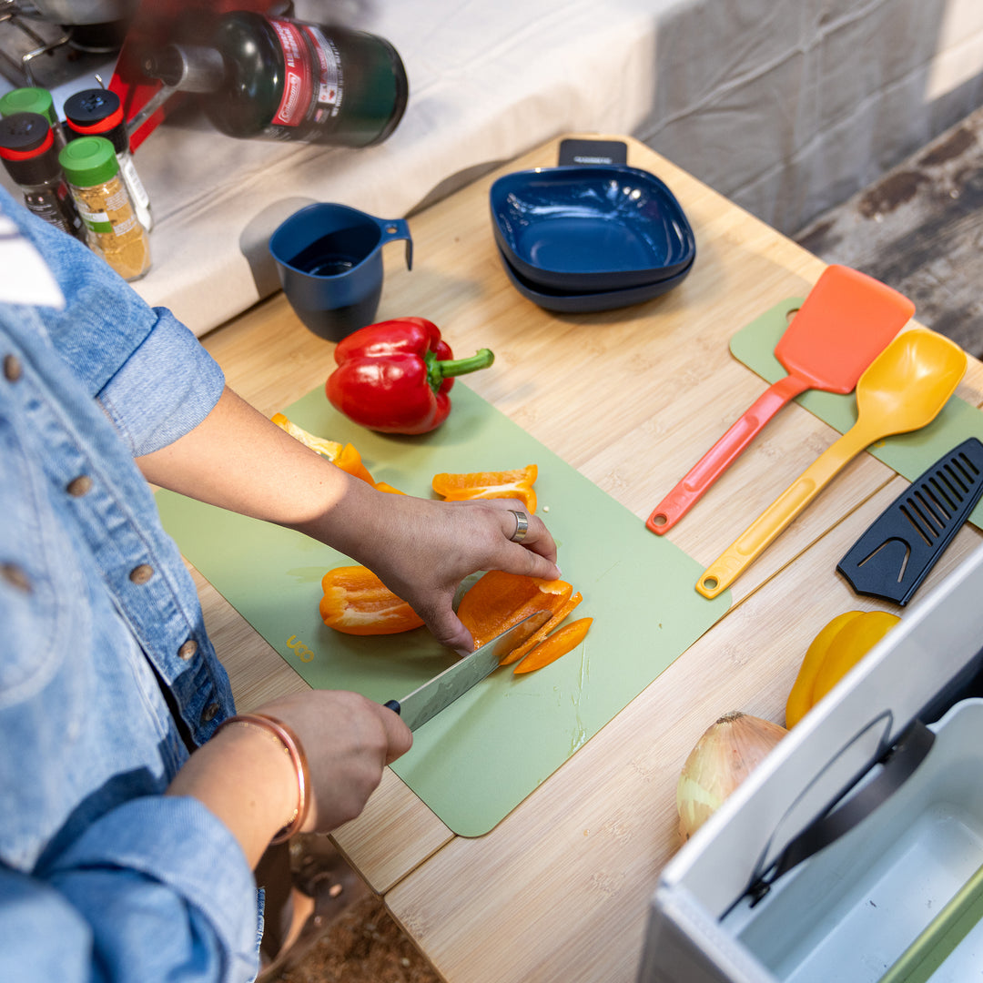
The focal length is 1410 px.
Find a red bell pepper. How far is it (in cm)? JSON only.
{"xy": [397, 375], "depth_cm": 96.5}
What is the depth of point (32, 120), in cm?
96.5
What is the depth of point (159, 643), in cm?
76.1
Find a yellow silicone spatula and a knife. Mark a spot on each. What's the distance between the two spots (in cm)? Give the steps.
Yellow silicone spatula: pixel (879, 416), depth ≈ 97.0 cm
Knife: pixel (463, 673), depth ≈ 85.6 cm
Gap across the image ≈ 32.7 cm
Depth gap = 97.0 − 85.6 = 11.4 cm
Total distance = √(gap across the image² + depth gap²) = √(32.7² + 11.4²) = 34.6 cm
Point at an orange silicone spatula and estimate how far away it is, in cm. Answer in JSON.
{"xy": [809, 364], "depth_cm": 101.0}
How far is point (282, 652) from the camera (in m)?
0.92
